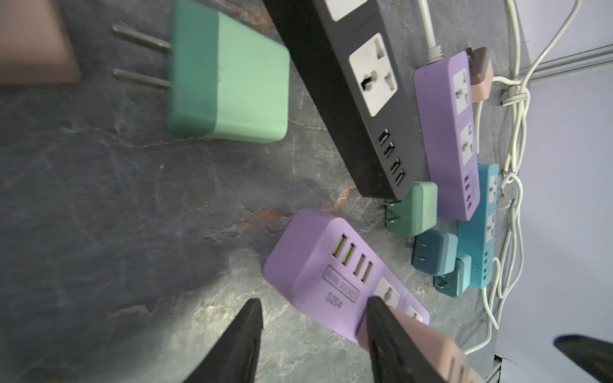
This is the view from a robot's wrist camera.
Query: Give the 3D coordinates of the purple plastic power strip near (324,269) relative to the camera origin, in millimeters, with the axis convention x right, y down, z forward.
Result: [7, 39, 112]
